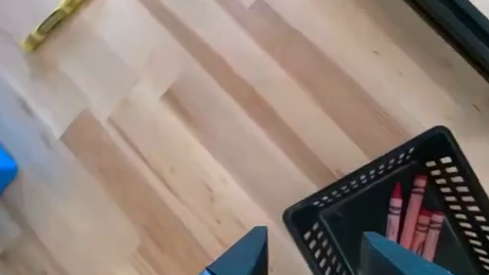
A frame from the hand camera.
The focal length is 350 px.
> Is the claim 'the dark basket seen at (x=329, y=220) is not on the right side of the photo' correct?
no
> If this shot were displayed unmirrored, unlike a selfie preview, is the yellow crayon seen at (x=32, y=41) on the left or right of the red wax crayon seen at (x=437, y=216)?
left
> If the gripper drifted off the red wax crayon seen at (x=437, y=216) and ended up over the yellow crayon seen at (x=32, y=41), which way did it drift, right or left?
left
